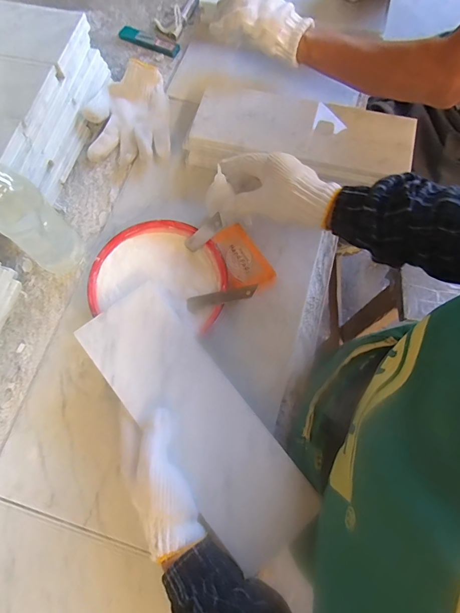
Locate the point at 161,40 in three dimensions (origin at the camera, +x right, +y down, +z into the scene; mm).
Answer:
(-117, -456, 604)

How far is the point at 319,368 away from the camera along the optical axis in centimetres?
44.9

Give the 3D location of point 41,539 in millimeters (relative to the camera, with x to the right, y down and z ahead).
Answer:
(-207, 256, 387)

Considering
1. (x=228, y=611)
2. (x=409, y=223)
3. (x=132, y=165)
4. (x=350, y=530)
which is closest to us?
(x=350, y=530)

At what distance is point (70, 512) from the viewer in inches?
15.72

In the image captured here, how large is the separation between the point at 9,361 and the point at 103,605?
301 mm

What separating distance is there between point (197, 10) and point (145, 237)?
1.547ft

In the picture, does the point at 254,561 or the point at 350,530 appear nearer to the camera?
the point at 350,530

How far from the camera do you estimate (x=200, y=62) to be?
590 millimetres

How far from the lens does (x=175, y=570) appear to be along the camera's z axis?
308 millimetres

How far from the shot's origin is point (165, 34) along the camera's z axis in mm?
608

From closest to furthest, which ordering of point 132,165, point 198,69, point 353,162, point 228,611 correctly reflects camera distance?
point 228,611
point 353,162
point 132,165
point 198,69

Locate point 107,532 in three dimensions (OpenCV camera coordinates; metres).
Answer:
(-0.136, 0.252, 0.393)

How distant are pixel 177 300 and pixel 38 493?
0.888 ft

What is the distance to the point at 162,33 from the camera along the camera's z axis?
1.997 ft

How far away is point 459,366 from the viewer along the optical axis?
0.215 m

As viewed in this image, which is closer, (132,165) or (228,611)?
(228,611)

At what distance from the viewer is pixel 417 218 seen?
0.336 metres

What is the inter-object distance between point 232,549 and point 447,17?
0.949m

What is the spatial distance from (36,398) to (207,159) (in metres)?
0.393

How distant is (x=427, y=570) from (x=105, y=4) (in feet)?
2.962

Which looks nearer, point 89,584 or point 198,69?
point 89,584

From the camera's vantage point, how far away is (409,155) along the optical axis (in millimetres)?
467
